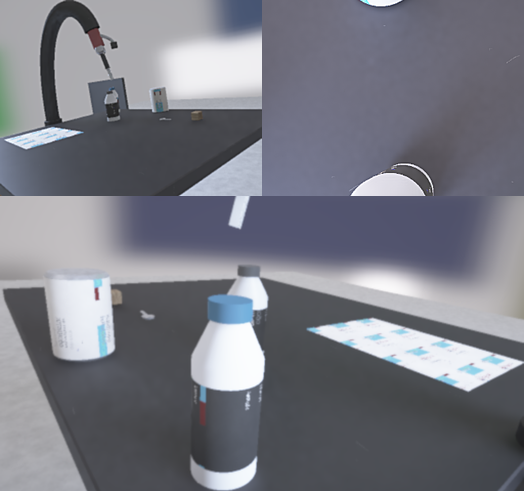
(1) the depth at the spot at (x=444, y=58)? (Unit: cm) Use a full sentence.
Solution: Along the camera's viewing axis, the spot at (x=444, y=58) is 30.6 centimetres out.
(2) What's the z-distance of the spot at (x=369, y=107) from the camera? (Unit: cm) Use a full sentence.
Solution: The distance between the lens and the spot at (x=369, y=107) is 31.3 centimetres.
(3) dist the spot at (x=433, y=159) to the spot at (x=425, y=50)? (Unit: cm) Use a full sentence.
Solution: The spot at (x=425, y=50) lies at a distance from the spot at (x=433, y=159) of about 10.5 centimetres.
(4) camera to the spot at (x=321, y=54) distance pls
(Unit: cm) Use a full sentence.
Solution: The camera sees the spot at (x=321, y=54) at a depth of 32.7 centimetres.
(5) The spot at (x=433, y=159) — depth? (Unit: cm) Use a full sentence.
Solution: The distance from the camera to the spot at (x=433, y=159) is 29.6 centimetres.
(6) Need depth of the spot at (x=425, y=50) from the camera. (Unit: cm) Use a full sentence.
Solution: The photo places the spot at (x=425, y=50) at a depth of 31.0 centimetres.
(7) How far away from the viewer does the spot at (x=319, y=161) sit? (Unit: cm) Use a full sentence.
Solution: Seen from the camera, the spot at (x=319, y=161) lies at a depth of 31.5 centimetres.
